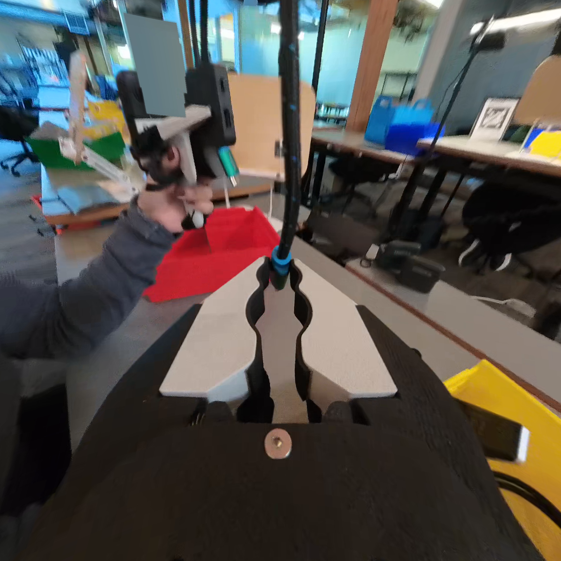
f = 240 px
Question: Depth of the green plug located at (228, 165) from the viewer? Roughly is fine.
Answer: 241 mm

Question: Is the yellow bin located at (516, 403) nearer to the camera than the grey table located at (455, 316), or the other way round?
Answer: The yellow bin

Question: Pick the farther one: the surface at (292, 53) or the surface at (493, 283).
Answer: The surface at (493, 283)

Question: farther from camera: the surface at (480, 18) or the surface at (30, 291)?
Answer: The surface at (480, 18)

